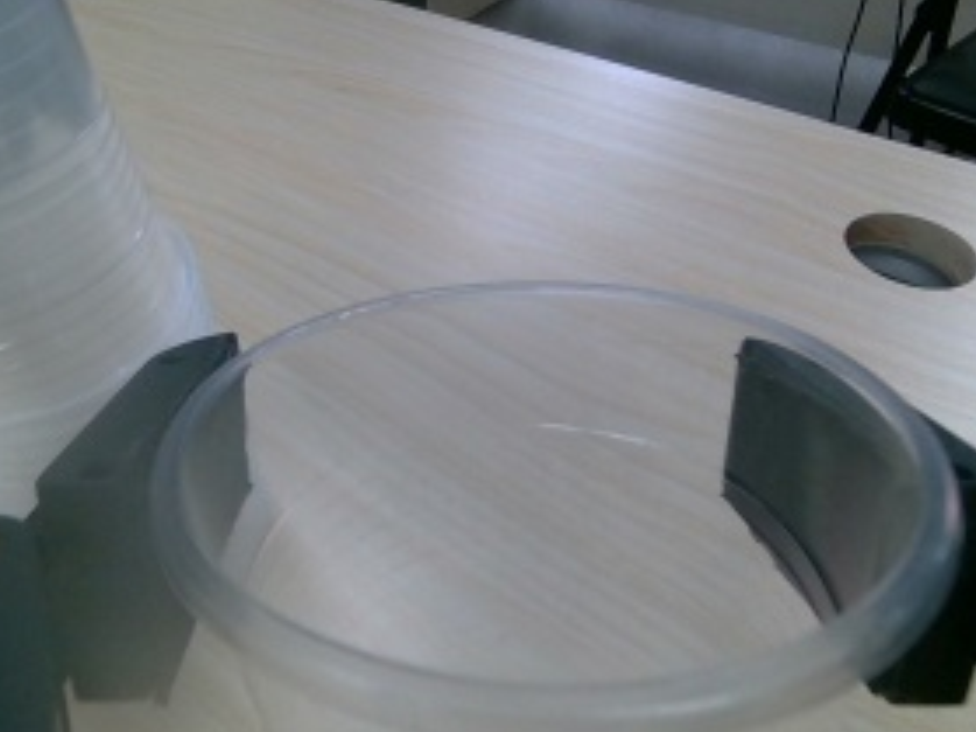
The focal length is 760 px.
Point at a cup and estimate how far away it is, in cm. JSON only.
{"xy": [498, 429], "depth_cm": 16.0}
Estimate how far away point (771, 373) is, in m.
0.107
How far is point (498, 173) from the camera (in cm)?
36.1
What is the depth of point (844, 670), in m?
0.060
